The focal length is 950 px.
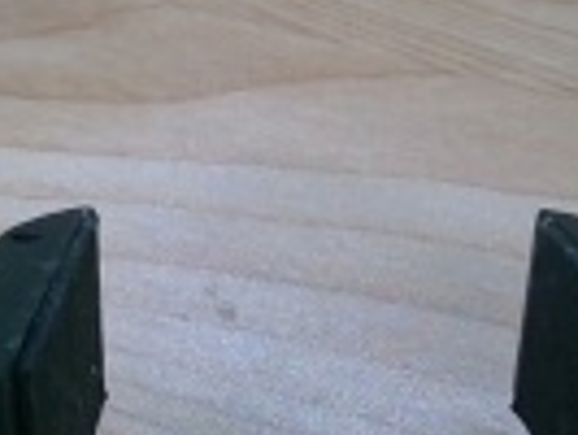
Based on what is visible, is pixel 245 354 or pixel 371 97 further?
pixel 371 97

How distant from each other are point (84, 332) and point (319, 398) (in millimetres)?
42

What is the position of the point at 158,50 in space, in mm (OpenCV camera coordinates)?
(-23, -29, 165)

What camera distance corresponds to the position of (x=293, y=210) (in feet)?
0.468

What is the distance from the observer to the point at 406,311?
0.131 meters

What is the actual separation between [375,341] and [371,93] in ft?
0.150

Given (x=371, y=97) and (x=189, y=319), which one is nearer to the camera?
(x=189, y=319)

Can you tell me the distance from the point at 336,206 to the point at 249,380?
0.031 meters

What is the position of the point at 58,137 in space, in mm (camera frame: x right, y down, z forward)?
(-38, -13, 155)

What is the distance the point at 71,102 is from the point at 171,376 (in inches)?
2.22

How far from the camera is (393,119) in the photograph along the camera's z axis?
152mm

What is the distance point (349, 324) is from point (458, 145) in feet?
0.116

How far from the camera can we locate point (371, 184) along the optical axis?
0.474ft

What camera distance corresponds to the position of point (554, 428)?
109mm

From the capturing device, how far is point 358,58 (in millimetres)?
160

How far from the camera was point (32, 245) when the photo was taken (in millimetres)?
92

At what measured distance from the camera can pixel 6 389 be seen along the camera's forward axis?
0.227ft

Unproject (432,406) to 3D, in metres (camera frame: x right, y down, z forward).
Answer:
(0.018, 0.024, 0.123)

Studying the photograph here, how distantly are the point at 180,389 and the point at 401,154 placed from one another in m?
0.050

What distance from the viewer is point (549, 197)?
0.140m
